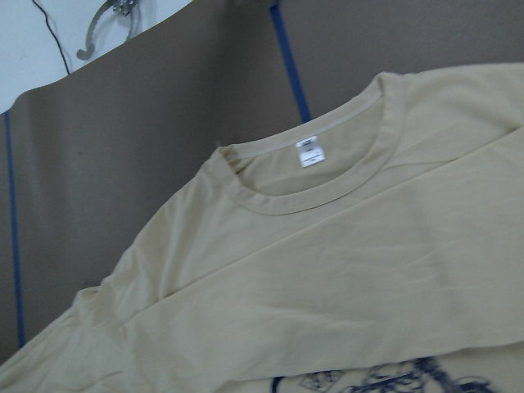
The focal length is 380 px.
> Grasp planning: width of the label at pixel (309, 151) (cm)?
Roughly 2.1 cm
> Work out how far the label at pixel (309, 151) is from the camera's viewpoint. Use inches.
Roughly 14.1 in
